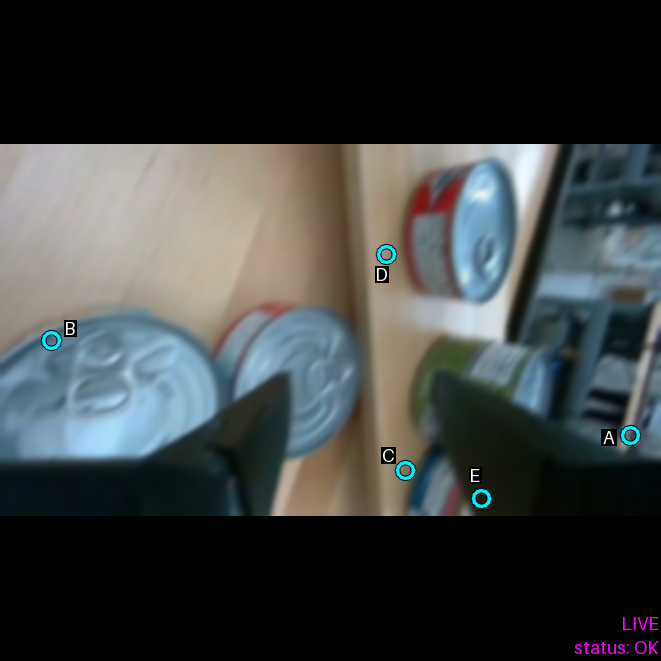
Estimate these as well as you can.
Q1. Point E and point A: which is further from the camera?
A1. My answer is point A.

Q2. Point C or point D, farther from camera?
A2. Point C is the farther one.

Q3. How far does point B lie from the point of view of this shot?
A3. It's about 116 mm away.

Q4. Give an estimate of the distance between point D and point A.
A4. roughly 2836 mm

